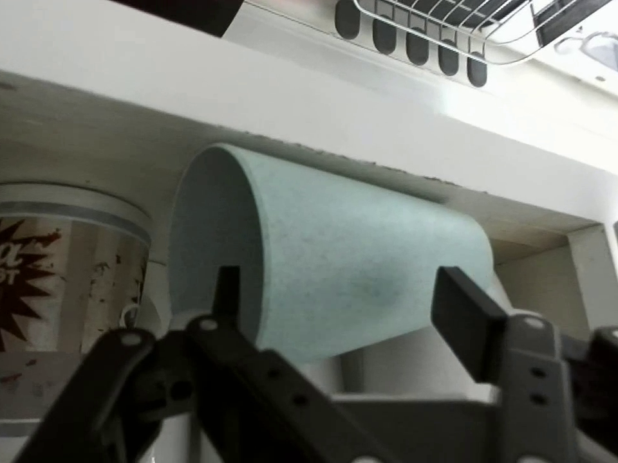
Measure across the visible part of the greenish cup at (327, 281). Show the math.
Physical size ≈ 7.3 cm
Edge pixels: (304, 363), (356, 180)
Apparent size = √((356 - 304)² + (363 - 180)²) = 190 px
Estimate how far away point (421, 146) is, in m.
0.209
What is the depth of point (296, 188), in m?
0.159
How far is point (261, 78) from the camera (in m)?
0.178
